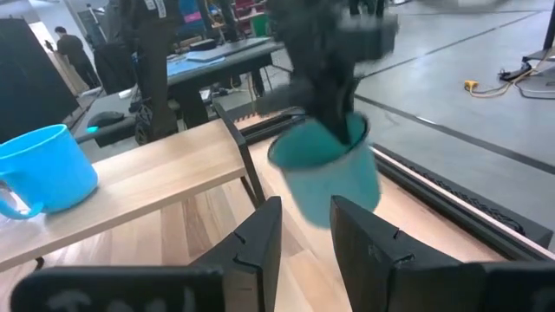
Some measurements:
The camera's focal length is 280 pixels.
**Question:** Hey, is the blue mug at 47,172 within 90 cm of your fingertips right now?
**Answer:** yep

**Question:** From the wrist camera view, how far is the handle from the fingertips?
**Answer:** 35 cm

